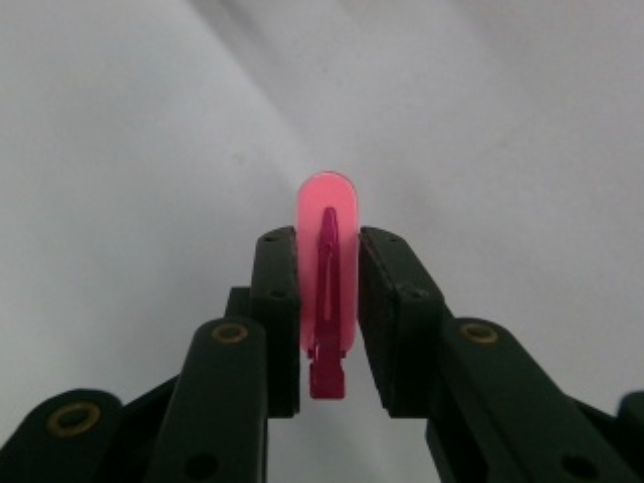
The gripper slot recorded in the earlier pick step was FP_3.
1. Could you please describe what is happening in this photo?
A dark two-fingered gripper reaches in from the bottom of the view, with a small pink object with rounded top between its fingers. A darker magenta piece runs along the middle of the object. The background is a plain, pale grey surface with soft shadows.
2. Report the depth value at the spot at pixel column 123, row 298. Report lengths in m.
About 0.142 metres
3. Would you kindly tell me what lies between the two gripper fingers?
A pink clip
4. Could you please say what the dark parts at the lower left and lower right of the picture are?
They are the fingers and linkages of a robotic gripper.
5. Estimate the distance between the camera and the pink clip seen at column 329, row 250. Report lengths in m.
About 0.090 metres
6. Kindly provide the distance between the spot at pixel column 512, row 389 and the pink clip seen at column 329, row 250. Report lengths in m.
About 0.043 metres
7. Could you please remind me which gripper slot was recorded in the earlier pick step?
The gripper slot recorded in the earlier pick step was FP_3.
